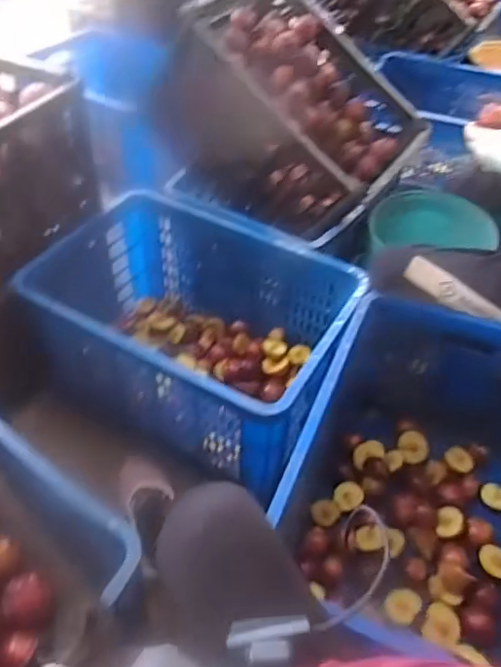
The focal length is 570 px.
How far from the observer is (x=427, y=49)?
5.995ft

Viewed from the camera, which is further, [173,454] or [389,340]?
[389,340]

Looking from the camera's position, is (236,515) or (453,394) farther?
(453,394)

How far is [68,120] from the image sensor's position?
3.236 feet

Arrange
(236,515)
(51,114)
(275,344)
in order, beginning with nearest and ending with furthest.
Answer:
(236,515)
(51,114)
(275,344)

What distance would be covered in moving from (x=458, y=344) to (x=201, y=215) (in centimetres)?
57.0

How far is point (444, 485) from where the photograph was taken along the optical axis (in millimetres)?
1063

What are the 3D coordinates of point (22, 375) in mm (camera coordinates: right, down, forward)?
(-472, 85, 1177)

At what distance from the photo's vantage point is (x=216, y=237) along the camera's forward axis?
1.212 meters

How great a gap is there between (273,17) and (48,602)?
1.098 m

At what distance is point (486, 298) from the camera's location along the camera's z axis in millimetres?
955

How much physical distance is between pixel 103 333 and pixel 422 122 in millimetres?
873

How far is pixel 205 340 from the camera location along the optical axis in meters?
1.261

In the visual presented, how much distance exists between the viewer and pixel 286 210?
3.910 feet

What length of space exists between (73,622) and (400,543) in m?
0.575

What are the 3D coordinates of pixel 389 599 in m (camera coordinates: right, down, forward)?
(0.215, 0.411, 0.904)

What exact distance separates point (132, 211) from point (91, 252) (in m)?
0.122

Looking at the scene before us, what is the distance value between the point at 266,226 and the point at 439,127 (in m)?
0.824

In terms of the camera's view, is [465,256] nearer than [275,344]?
Yes

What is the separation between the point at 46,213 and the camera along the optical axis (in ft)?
3.439

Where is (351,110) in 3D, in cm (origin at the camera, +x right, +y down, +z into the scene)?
(22.6, -50.3, 128.0)

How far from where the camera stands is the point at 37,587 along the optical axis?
62.2cm

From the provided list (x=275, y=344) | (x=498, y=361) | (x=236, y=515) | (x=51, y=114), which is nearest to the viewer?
(x=236, y=515)
